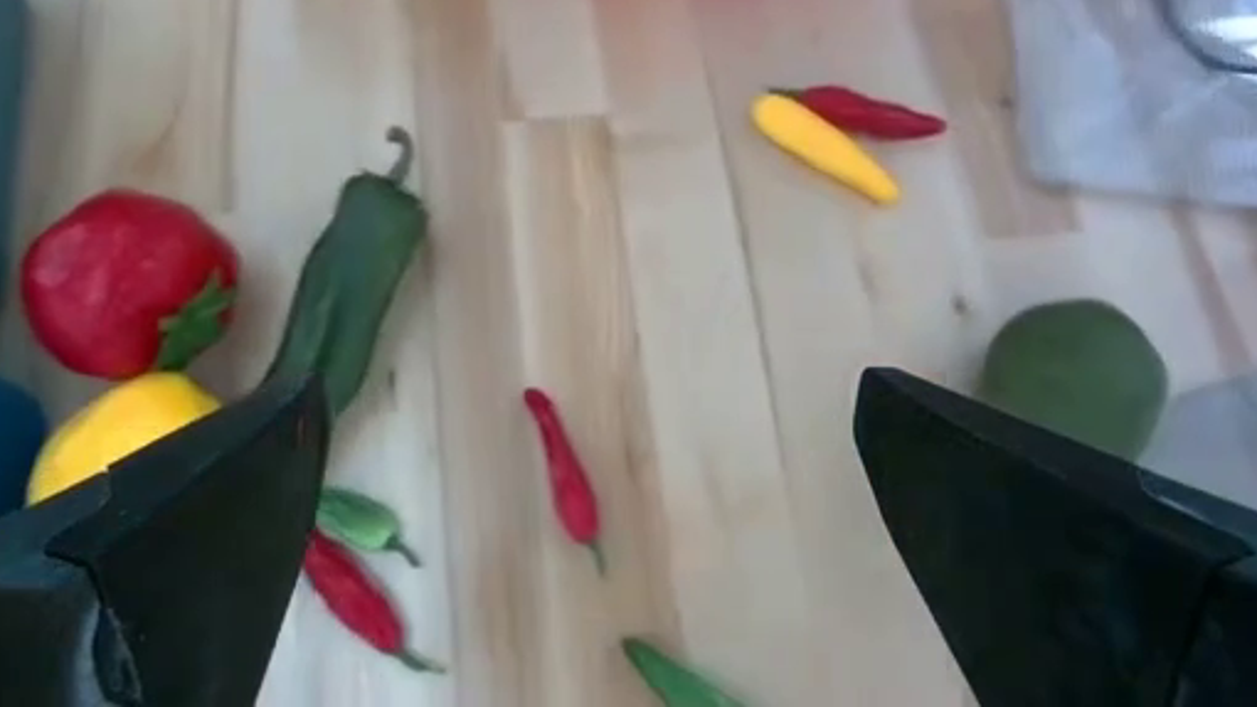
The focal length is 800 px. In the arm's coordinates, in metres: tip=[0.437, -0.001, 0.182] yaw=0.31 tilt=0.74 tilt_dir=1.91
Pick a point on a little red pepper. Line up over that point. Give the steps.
Little red pepper: pixel (565, 471)
Going straight down, the gripper lands at: (570, 524)
Error right in the image ~ -0.001 m
Error up in the image ~ 0.018 m
Image right, in the arm's axes = (cos(yaw), sin(yaw)) = (cos(0.31), sin(0.31)) = (0.952, 0.305)
Image up, in the arm's axes = (-sin(yaw), cos(yaw)) = (-0.305, 0.952)
Move = error right * image right + error up * image up = -0.001 * (0.952, 0.305) + 0.018 * (-0.305, 0.952) = (-0.006, 0.017) m
New position = tip + move = (0.437, -0.001) + (-0.006, 0.017) = (0.431, 0.016) m
Length of the move = sqrt((-0.006)**2 + 0.017**2) = 0.018 m
Lined up before the move (within 0.02 m)? 0.018 < 0.02, so yes
